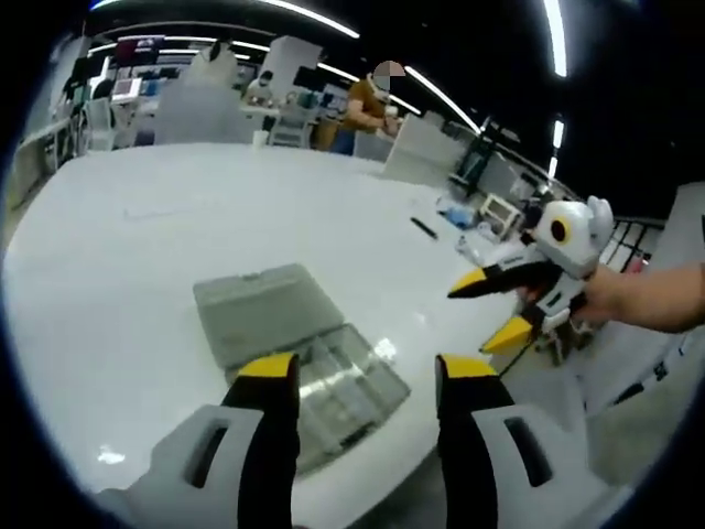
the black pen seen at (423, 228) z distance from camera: 756 millimetres
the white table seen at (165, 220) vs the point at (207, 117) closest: the white table seen at (165, 220)
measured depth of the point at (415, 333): 370 millimetres
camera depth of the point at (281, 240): 433 millimetres
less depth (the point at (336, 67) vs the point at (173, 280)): the point at (173, 280)
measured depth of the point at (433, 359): 332 millimetres
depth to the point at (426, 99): 3943 millimetres
